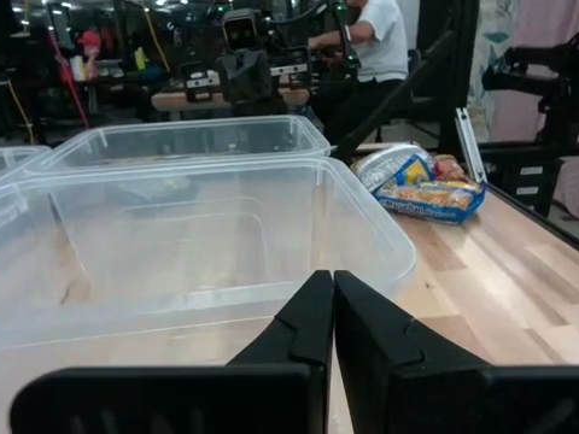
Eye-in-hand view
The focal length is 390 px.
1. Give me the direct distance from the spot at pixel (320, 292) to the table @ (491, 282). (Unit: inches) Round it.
17 inches
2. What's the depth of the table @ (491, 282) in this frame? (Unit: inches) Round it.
17 inches
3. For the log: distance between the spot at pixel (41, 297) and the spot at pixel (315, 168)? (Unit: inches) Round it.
9 inches
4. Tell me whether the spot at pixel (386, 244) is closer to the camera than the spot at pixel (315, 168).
yes
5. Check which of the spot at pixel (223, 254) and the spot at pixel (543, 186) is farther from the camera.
the spot at pixel (543, 186)
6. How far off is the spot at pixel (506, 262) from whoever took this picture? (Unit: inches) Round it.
19 inches
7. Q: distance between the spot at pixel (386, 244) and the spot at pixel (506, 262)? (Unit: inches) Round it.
14 inches
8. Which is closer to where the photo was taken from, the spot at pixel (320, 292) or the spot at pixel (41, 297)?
the spot at pixel (320, 292)
